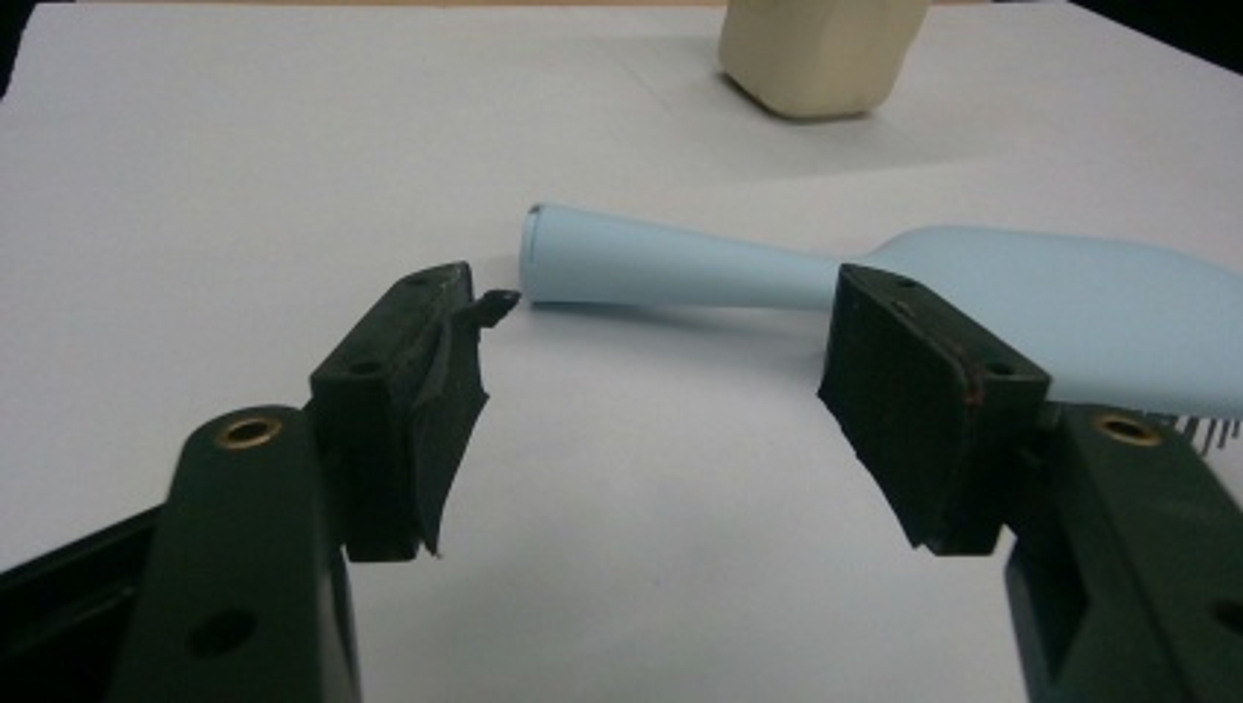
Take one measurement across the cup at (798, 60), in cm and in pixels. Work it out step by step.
Physical size: about 9.6 cm
Opposite edges: (719, 60), (904, 60)
Size in pixels = 904 - 719 = 185 px
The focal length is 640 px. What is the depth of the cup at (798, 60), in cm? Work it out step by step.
Distance = focal length * physical size / size in pixels = 640 * 9.6 / 185 = 33.2 cm
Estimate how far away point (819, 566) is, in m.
0.15
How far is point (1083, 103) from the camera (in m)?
0.43
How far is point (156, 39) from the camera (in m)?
0.31
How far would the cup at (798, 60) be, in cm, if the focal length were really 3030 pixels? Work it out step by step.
Distance = focal length * physical size / size in pixels = 3030 * 9.6 / 185 = 157.2 cm
